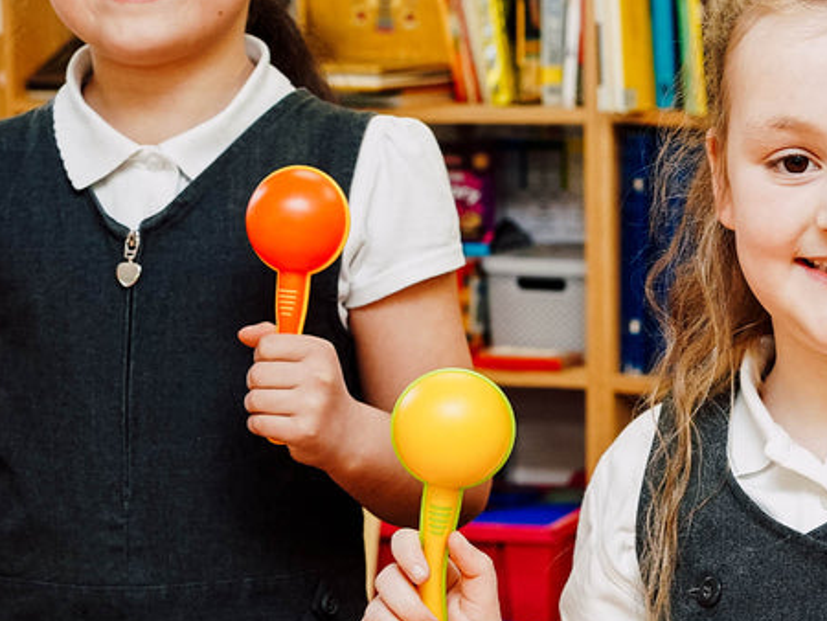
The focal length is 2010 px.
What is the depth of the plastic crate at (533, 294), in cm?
310.0
